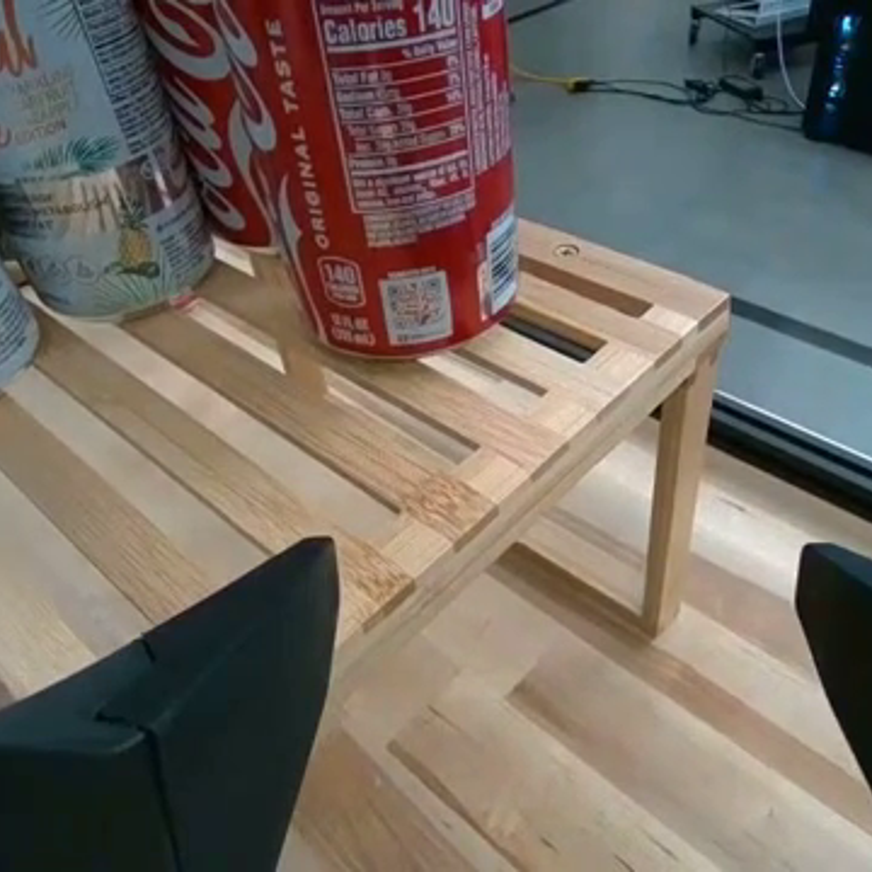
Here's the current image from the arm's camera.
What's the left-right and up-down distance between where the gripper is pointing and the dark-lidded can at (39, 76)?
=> Left: 0.129 metres, up: 0.071 metres.
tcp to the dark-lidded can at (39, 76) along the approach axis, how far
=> 0.117 metres.
